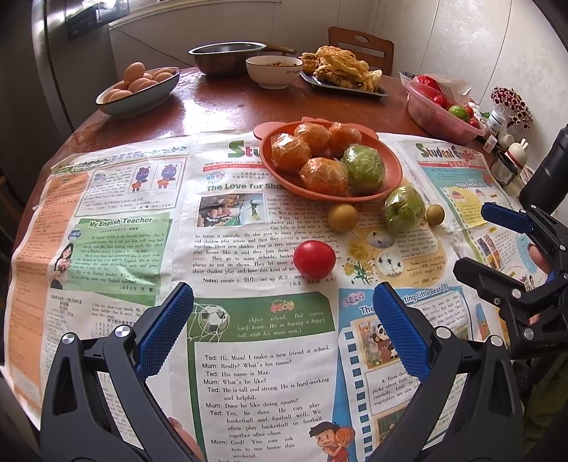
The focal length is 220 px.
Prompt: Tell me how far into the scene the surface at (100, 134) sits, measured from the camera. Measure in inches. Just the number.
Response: 10.7

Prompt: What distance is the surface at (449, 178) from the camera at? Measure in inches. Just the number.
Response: 10.7

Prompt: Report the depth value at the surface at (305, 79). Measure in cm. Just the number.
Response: 38.9

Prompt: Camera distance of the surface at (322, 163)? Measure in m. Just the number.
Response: 0.191

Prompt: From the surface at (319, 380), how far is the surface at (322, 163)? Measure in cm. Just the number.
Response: 17.5

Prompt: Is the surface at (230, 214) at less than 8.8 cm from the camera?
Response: No.

